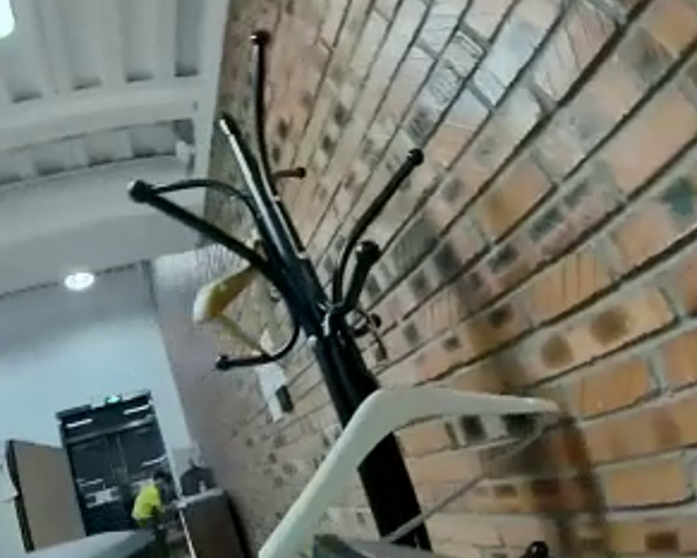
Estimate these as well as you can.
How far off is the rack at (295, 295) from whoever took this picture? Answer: 408 millimeters.
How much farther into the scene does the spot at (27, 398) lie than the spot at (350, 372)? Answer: 3008 millimeters.
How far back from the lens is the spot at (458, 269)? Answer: 565 millimeters.
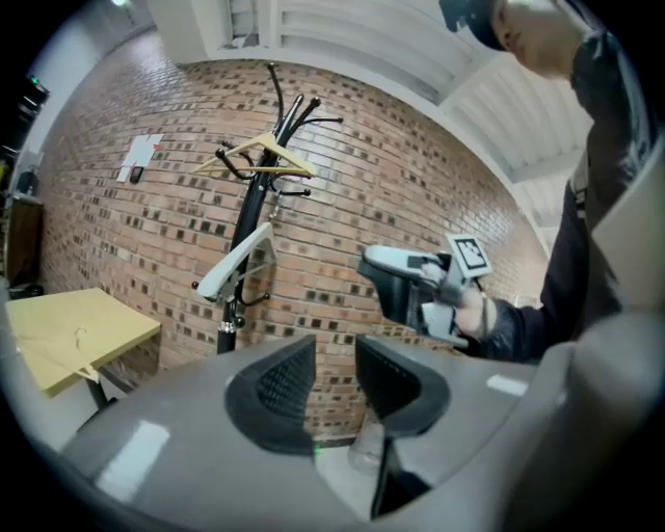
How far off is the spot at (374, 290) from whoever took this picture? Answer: 717 millimeters.
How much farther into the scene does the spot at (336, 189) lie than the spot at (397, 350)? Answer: 587 millimeters.
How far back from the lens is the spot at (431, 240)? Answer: 794 millimeters.
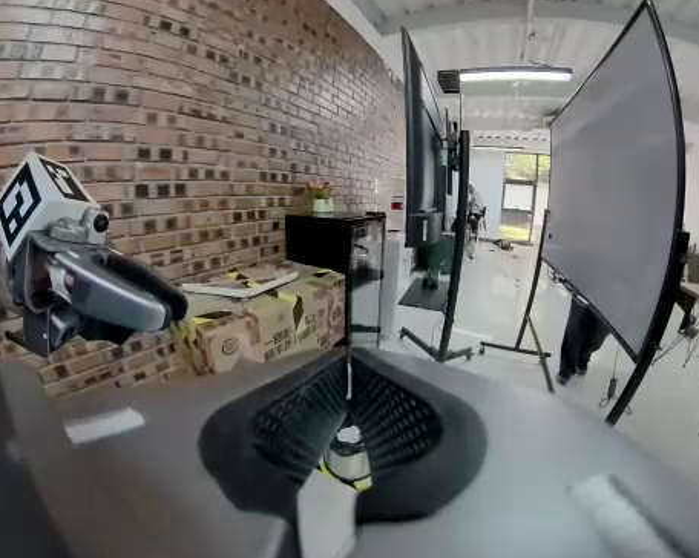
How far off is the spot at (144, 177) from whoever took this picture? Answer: 555 millimeters.
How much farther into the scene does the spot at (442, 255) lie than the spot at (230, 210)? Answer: 2392 millimeters.
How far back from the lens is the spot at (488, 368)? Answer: 1516 millimeters.
